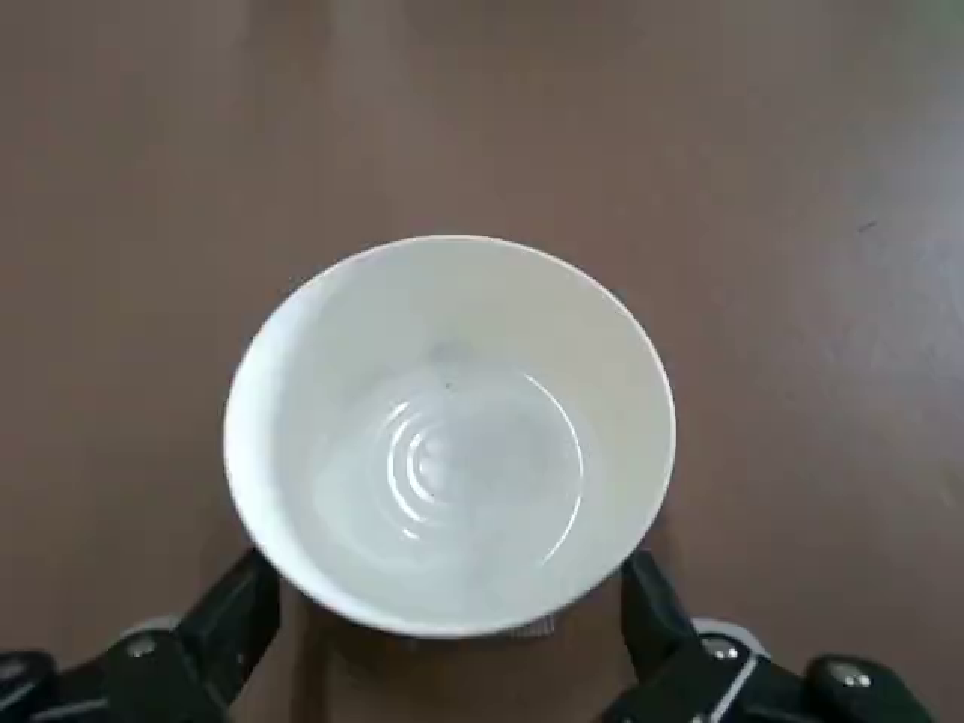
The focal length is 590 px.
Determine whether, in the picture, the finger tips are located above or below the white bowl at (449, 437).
Below.
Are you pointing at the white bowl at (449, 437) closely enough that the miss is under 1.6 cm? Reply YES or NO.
NO
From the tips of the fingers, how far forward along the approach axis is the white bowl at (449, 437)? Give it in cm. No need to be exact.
Approx. 2 cm.
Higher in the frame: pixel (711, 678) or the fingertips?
The fingertips.
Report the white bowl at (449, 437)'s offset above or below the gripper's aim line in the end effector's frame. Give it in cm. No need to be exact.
Up 3 cm.
